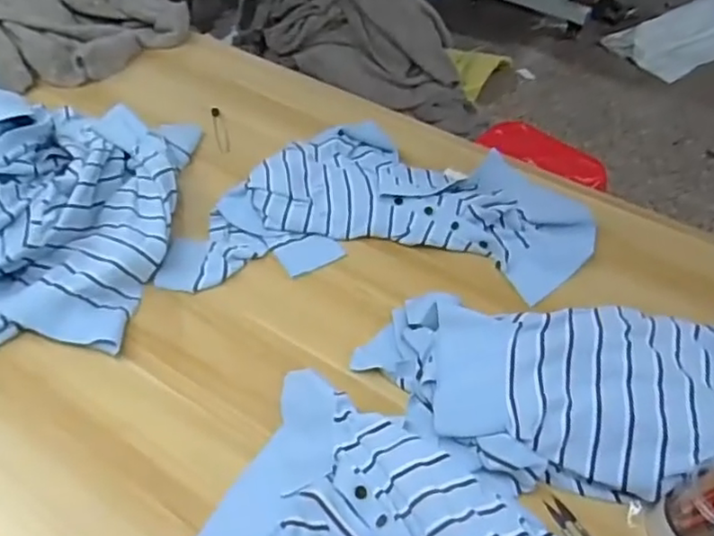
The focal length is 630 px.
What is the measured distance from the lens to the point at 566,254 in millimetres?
953

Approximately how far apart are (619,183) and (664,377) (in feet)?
6.091

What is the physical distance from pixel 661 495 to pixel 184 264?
672 millimetres

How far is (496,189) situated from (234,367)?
51.5 centimetres

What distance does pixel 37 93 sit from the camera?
123.5cm

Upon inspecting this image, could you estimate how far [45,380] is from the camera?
2.618 feet

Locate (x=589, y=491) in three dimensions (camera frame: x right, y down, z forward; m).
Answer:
(0.264, 0.254, 0.720)

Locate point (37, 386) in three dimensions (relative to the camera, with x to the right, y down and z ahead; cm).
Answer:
(-39.7, 14.7, 79.3)

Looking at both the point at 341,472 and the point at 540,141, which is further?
the point at 540,141

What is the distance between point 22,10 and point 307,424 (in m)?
1.052

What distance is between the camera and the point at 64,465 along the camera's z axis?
2.393ft

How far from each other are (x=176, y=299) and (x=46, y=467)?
0.267 metres

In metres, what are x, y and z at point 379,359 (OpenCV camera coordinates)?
(0.029, 0.118, 0.821)

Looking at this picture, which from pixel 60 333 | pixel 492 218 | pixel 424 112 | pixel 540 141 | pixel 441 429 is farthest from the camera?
pixel 424 112

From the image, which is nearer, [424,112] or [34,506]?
[34,506]

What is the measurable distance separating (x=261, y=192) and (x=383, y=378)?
0.359m

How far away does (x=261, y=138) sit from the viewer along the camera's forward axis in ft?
3.791

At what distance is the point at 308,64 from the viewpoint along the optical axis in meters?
2.182

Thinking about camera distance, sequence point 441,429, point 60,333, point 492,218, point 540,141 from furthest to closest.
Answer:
point 540,141
point 492,218
point 60,333
point 441,429

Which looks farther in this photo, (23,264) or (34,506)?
(23,264)

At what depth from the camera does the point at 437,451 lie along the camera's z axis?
0.701m

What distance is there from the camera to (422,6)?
2.260 metres

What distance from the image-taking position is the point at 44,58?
1.231 metres
